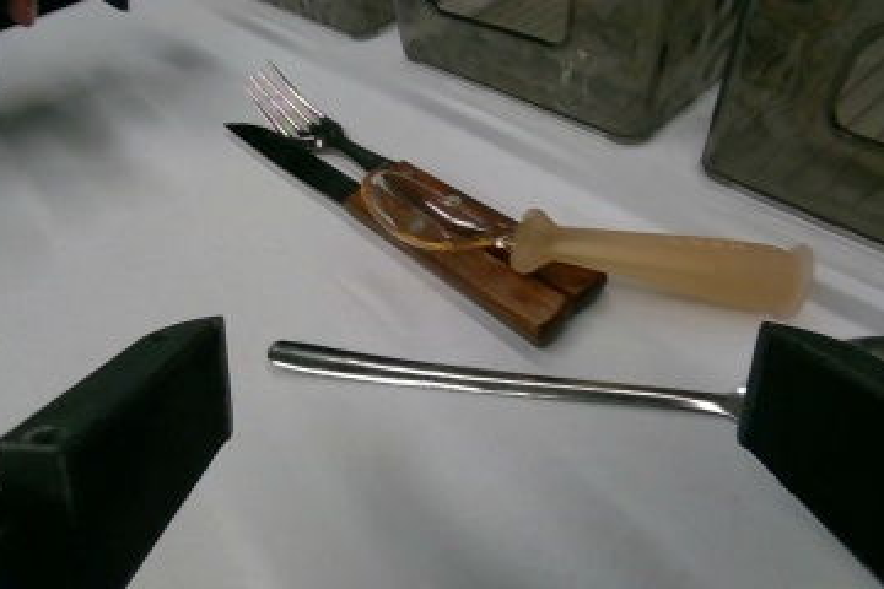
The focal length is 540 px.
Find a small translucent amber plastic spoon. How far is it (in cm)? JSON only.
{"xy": [597, 251], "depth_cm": 15.3}
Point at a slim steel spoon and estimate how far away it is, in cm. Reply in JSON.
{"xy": [487, 376], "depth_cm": 15.3}
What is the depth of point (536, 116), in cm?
23.1
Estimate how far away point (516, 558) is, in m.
0.12
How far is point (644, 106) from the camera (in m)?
0.20
